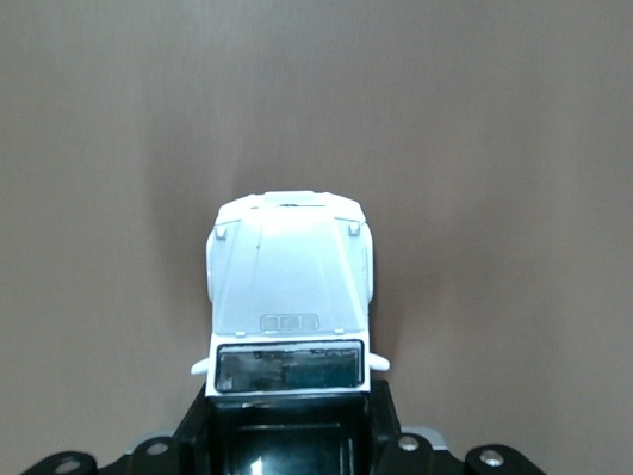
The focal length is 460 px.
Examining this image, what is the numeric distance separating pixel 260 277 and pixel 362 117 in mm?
66

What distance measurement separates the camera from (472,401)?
0.563ft

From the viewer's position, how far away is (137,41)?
154 millimetres

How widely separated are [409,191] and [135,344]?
11.2cm

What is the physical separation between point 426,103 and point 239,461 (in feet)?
0.413

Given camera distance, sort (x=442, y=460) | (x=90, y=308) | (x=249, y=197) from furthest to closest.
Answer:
(x=90, y=308) → (x=249, y=197) → (x=442, y=460)

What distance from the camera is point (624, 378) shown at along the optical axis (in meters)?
0.171

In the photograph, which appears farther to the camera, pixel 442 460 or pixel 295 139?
pixel 295 139

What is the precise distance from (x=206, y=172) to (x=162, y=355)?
0.068 metres

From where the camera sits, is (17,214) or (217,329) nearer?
(217,329)

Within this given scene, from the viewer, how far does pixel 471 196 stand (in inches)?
6.37

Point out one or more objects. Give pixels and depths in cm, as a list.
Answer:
- white jeep toy (290,297): 13.6 cm

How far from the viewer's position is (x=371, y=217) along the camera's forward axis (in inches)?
6.38

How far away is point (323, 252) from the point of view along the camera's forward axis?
13.7 cm

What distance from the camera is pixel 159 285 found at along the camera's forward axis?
0.540 feet

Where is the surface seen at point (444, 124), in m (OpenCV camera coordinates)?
(0.044, -0.039, 0.158)

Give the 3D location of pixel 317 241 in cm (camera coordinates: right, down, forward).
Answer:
(0.0, 0.1, 13.7)

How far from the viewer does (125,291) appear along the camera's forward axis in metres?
0.165
